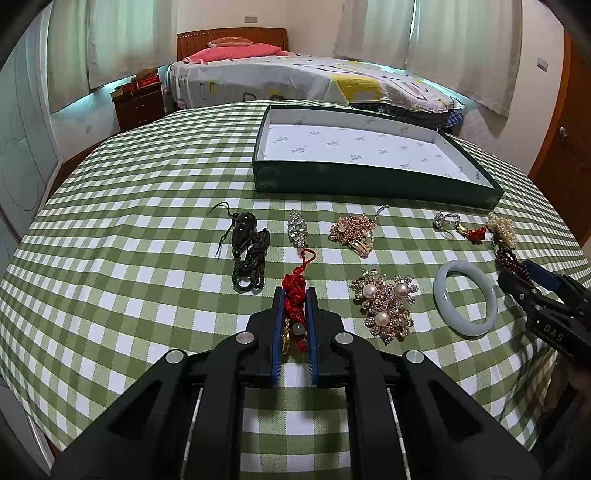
Find the depth of pixel <408, 268>.
=> 6.5 inches.
For this image, determine the depth of pixel <345, 164>.
=> 7.6 inches.
Which has the larger depth value, pixel <399, 144> or pixel <174, 166>?
=> Pixel <399, 144>.
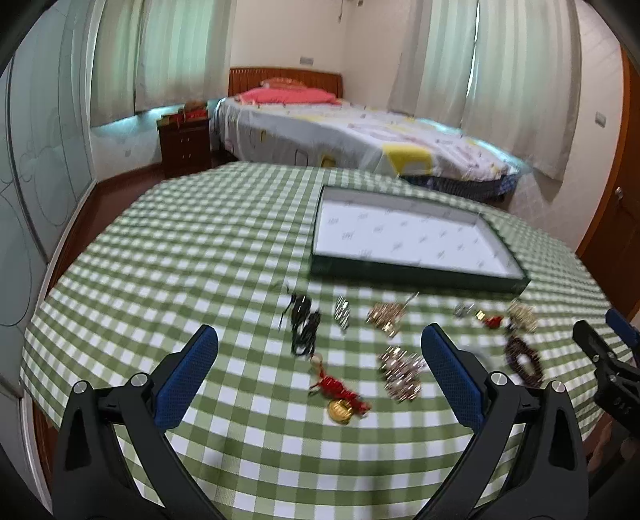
Find the depth of pixel <115, 257>.
=> 10.9 inches.
For this image, determine the depth of pixel <407, 157>.
=> 26.1 inches.
Which has the larger depth value, pixel <338, 218> or pixel <366, 433>?
=> Pixel <338, 218>.
